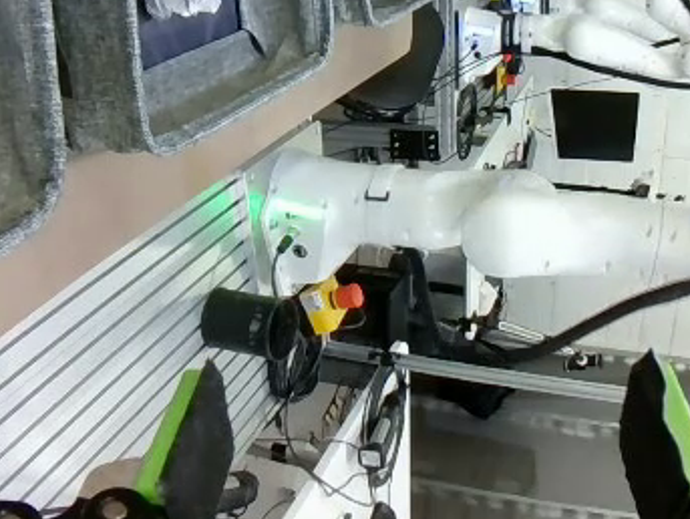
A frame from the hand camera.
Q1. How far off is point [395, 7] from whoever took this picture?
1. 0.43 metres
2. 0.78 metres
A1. 2

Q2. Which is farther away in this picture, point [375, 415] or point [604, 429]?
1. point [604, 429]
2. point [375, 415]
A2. 1

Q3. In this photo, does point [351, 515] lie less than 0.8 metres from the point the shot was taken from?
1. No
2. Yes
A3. 1

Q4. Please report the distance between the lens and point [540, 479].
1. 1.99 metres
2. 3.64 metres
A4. 2

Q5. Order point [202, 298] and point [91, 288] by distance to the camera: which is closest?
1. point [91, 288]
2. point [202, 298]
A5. 1

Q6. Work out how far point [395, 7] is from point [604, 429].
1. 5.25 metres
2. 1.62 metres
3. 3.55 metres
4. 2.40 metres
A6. 3

